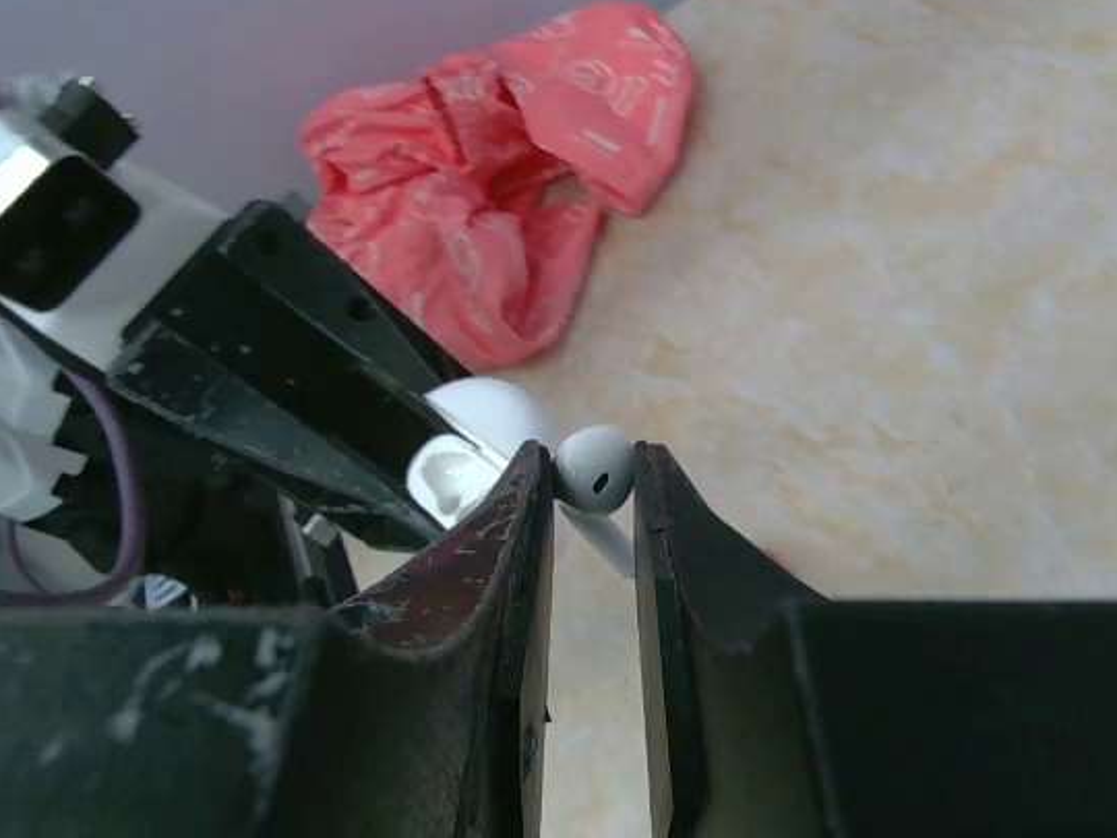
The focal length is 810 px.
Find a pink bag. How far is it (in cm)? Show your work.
Position in the image: (439, 166)
Edges: (468, 53), (565, 328)
Size in pixels = √((565 - 468)² + (328 - 53)²) = 292 px
Real size ≈ 20.3 cm
Depth = focal length · real size / size in pixels = 810 · 20.3 / 292 = 56.3 cm
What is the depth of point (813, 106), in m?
0.590
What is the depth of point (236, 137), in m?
0.688
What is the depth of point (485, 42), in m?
0.739
